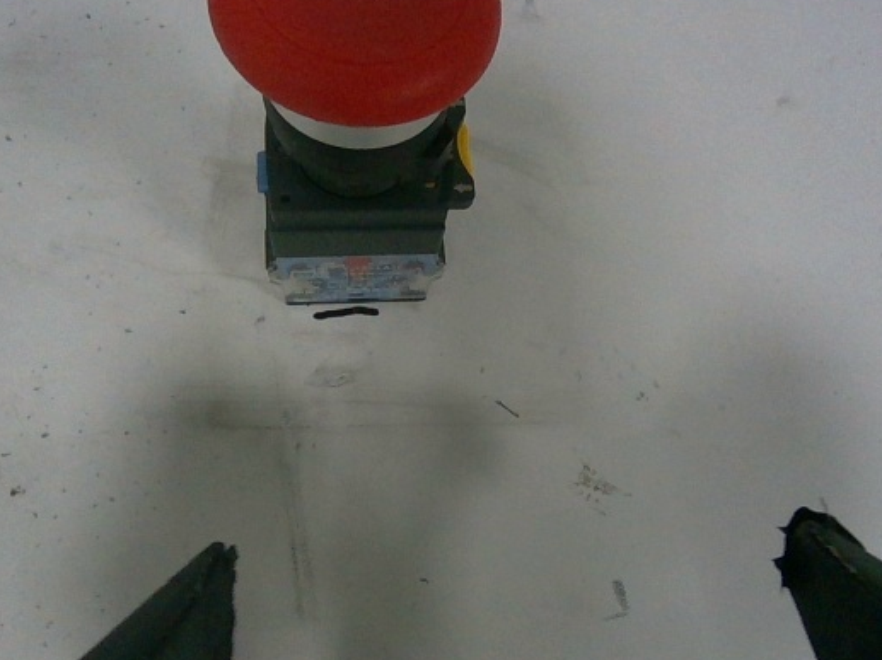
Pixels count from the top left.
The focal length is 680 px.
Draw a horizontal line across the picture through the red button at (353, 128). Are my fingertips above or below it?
below
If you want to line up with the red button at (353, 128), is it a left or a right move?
left
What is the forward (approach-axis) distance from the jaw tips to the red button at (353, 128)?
roughly 1.0 inches
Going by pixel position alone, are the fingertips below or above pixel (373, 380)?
below
